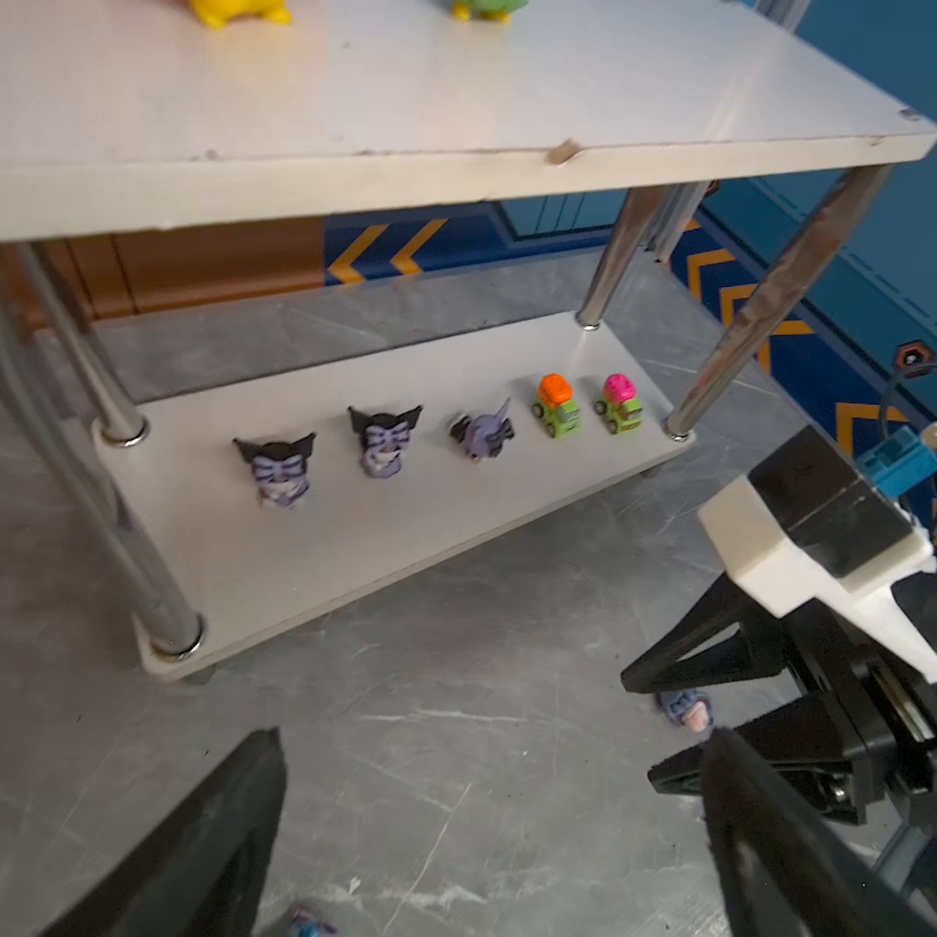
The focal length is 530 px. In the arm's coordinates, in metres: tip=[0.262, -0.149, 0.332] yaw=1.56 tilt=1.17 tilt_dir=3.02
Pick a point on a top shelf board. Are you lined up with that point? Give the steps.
Top shelf board: at (93, 118)
Spot straight below the gripper: (372, 872)
Gap right in the picture ~ -0.107 m
Gap up in the picture ~ 0.117 m
Picture right, in the arm's axes = (cos(yaw), sin(yaw)) = (cos(1.56), sin(1.56)) = (0.011, 1.000)
Picture up, in the arm's axes = (-sin(yaw), cos(yaw)) = (-1.000, 0.011)
Move = gap right * picture right + gap up * picture up = -0.107 * (0.011, 1.000) + 0.117 * (-1.000, 0.011) = (-0.118, -0.106) m
Target = tip + move = (0.262, -0.149) + (-0.118, -0.106) = (0.144, -0.255) m
Distance to move = sqrt((-0.118)**2 + (-0.106)**2) = 0.159 m
Lined up (within 0.02 m)? 0.159 >= 0.02, so no
